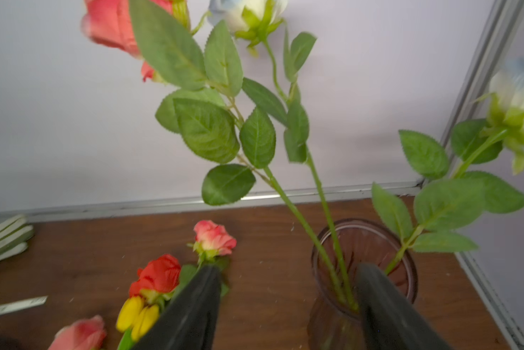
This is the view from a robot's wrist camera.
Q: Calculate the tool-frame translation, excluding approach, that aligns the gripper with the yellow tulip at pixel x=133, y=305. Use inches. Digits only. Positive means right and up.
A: [-9.2, -12.3]
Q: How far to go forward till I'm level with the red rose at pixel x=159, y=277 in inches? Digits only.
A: 8.1
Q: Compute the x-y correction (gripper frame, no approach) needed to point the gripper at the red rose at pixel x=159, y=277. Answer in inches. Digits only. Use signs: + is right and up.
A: [-7.9, -11.4]
